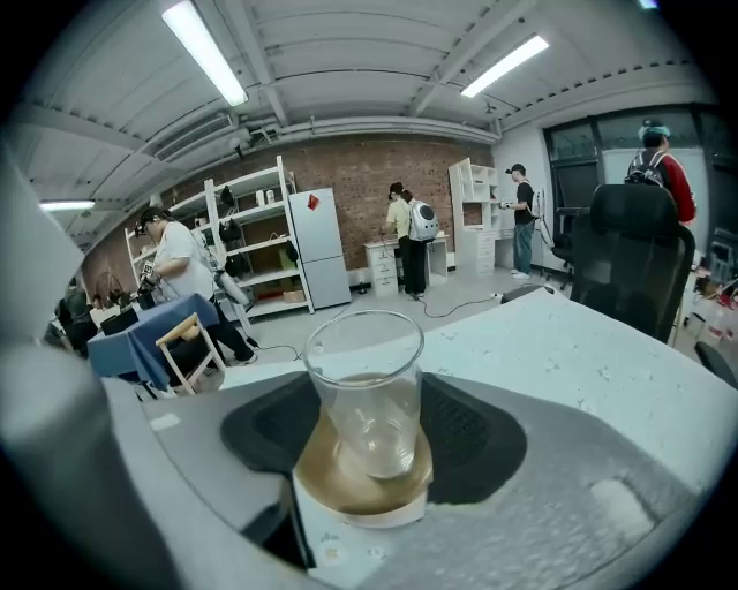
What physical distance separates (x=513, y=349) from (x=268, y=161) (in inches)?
128.25

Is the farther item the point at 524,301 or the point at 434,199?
the point at 434,199

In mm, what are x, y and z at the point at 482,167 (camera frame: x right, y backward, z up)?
(1995, -2384, 2118)

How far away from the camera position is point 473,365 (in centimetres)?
20.0

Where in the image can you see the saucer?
[345, 490]

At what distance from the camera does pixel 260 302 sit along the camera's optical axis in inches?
95.24

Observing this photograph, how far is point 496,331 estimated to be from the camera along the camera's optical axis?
25.0cm

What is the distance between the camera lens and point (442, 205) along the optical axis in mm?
2756

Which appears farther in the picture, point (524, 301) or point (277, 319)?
point (277, 319)

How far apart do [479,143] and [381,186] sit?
2353 millimetres

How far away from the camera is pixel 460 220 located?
263.8 centimetres

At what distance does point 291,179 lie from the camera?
2.13 meters

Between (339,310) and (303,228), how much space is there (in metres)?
1.11

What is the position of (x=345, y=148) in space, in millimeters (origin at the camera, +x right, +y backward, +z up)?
(-365, -2236, 2142)

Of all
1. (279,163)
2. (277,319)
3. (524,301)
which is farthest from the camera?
(277,319)

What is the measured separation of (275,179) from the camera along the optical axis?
1.89m

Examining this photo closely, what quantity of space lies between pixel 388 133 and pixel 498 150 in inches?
89.18

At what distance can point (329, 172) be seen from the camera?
7.583 feet

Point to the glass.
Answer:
[366,392]
